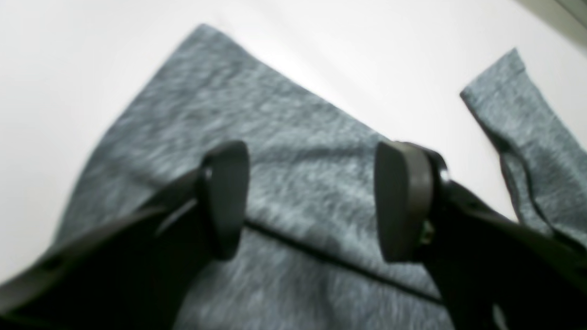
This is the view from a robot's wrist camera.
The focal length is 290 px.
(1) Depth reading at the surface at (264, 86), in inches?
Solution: around 7.0 inches
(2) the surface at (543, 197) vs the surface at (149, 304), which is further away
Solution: the surface at (543, 197)
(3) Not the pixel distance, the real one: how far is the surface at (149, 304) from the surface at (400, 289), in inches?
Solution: around 5.8 inches
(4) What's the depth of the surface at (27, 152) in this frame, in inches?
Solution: around 5.2 inches
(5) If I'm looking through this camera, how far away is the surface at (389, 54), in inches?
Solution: around 8.7 inches
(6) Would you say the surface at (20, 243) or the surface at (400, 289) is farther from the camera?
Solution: the surface at (400, 289)
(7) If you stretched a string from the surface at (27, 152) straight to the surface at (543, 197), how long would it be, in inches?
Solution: around 13.6 inches
